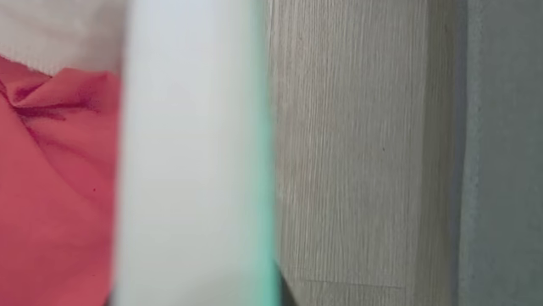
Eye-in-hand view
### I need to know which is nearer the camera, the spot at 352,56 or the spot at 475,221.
The spot at 475,221.

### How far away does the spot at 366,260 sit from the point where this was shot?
Around 38.3 cm.

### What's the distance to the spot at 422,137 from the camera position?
Around 39.6 cm.

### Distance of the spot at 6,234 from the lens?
Around 12.3 cm.

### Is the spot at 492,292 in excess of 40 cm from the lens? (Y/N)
N.

